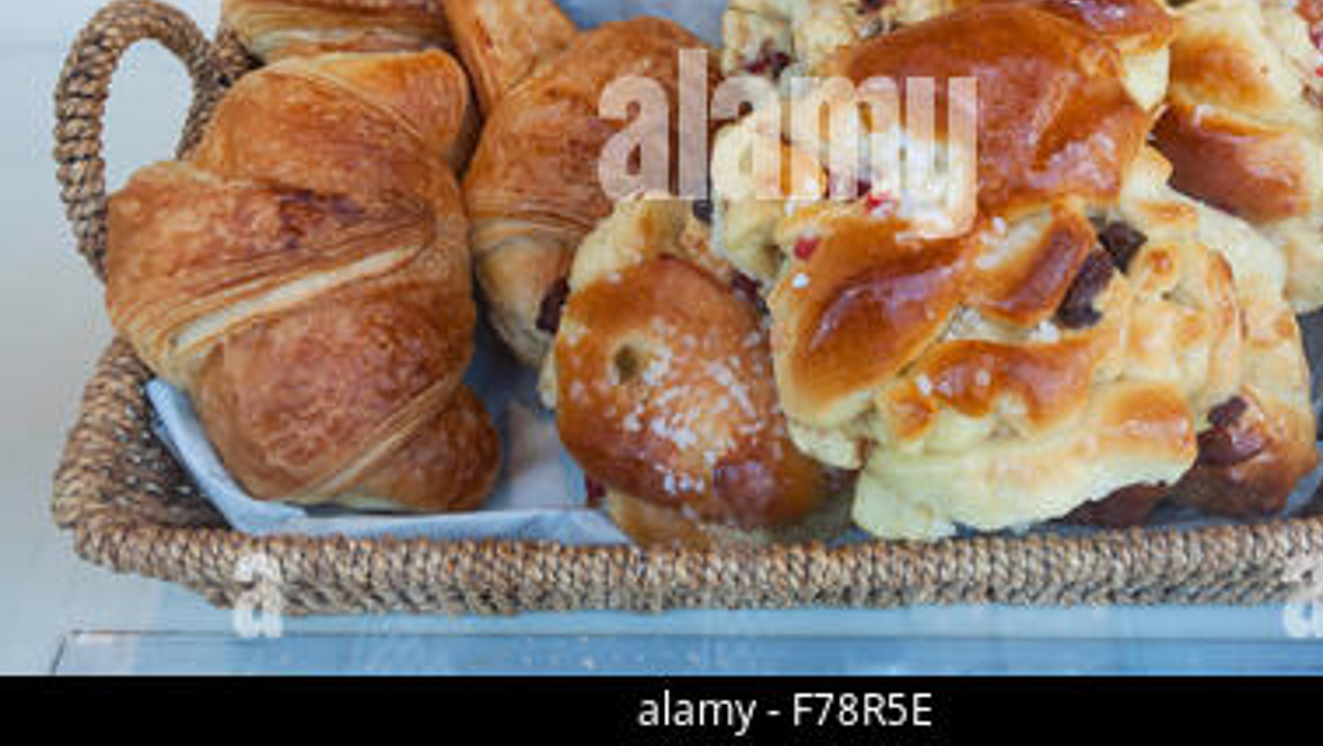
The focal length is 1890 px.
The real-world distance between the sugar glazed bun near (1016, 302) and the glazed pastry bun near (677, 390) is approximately 113 millimeters.
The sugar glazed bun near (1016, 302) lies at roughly 497 millimeters from the camera.
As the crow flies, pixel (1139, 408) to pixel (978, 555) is 60 millimeters.
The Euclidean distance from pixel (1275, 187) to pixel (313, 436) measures 299 millimeters.
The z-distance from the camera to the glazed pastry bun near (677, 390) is 555 millimeters.
